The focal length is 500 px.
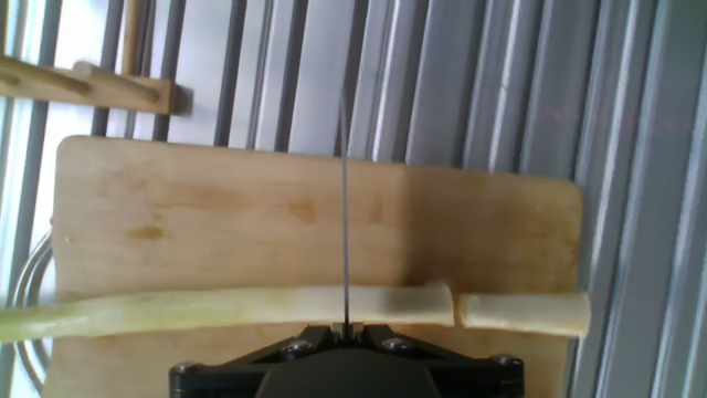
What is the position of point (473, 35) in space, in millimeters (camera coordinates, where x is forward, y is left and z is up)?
(333, -77, 105)

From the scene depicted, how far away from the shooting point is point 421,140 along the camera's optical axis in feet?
1.09

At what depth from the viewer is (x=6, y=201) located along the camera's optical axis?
1.073 feet

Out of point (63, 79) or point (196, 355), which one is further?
point (196, 355)

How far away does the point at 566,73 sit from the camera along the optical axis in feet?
1.10

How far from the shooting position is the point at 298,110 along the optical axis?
331mm

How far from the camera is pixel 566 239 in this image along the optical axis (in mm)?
323

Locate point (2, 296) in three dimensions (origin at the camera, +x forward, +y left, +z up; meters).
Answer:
(0.328, 0.233, -0.067)

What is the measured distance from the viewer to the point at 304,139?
1.087 feet

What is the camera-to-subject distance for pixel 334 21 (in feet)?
1.08

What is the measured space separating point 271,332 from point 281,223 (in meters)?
0.07

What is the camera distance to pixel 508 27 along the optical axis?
1.092ft

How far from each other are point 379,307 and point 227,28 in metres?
0.21

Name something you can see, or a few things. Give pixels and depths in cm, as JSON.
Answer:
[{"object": "scallions", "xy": [222, 312], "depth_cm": 30.5}]

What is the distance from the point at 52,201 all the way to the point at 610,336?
381 millimetres

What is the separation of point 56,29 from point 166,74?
76 millimetres

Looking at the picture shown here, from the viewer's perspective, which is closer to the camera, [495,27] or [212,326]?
[212,326]
